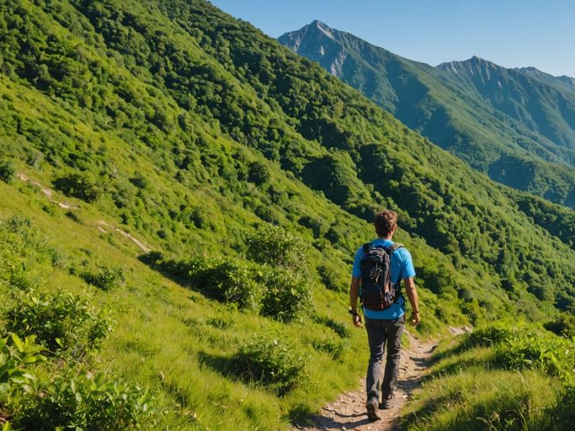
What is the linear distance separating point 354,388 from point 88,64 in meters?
69.3

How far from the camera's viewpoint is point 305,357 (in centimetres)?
722

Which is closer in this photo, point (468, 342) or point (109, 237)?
point (468, 342)

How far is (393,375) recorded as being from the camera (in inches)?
259

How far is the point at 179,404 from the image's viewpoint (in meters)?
4.92

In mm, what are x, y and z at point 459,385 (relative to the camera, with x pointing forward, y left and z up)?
(5816, -2477, -2459)

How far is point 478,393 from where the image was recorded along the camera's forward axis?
5.06 meters

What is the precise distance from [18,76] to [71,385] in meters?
62.5

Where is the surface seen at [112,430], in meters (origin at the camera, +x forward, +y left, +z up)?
(3.86, 1.47, -1.85)

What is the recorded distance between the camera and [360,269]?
247 inches

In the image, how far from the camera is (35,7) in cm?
6924

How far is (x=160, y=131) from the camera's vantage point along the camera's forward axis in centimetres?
6372

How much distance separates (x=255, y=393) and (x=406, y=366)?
7.23 meters

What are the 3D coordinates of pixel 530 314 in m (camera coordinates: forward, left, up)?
(70.87, -43.68, -17.82)

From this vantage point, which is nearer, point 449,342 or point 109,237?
point 449,342

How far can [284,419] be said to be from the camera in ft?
19.5

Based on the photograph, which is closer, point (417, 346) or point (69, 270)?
point (69, 270)

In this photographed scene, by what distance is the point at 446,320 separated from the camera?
136 feet

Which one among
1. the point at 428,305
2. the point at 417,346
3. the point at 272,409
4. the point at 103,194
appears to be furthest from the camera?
the point at 428,305

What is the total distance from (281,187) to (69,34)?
3945cm

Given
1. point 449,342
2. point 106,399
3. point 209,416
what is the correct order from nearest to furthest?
point 106,399 → point 209,416 → point 449,342

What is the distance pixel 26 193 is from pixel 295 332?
75.0 feet

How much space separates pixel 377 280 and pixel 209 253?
32.8 meters
